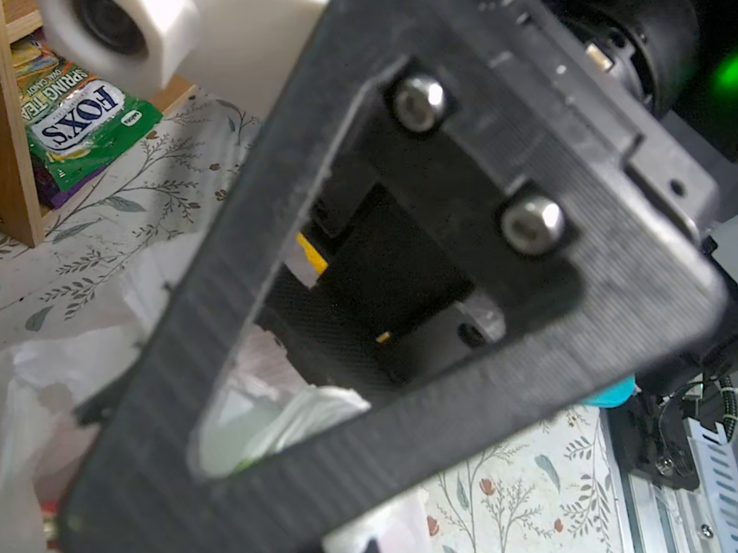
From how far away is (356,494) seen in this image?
2.83 inches

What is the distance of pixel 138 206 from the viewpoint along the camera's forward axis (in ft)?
1.48

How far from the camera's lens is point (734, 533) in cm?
45.3

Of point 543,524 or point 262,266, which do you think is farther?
point 543,524

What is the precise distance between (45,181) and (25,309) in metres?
0.09

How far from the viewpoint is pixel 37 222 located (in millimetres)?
383

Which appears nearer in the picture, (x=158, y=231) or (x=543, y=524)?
(x=543, y=524)

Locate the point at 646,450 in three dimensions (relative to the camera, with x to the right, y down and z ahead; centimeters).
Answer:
(23.2, 13.5, 46.2)

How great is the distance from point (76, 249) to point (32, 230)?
35 millimetres

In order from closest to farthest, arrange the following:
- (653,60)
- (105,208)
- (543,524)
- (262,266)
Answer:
1. (262,266)
2. (653,60)
3. (543,524)
4. (105,208)

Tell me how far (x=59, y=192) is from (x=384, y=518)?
0.40 m

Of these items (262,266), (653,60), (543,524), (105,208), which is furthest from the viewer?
(105,208)

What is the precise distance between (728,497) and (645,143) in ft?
1.67

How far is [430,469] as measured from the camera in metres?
0.07

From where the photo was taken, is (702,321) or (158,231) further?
(158,231)

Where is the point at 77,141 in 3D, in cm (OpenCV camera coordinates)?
(-24.0, -10.4, 40.5)

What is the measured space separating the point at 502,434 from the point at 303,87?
0.05 m

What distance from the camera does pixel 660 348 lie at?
0.08 m

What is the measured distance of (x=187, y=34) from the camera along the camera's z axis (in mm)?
111

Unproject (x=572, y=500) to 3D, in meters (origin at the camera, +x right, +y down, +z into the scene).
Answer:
(0.156, 0.160, 0.422)

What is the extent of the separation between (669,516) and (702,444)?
0.298ft

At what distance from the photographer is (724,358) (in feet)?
1.37

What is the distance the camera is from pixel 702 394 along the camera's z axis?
53.3 cm
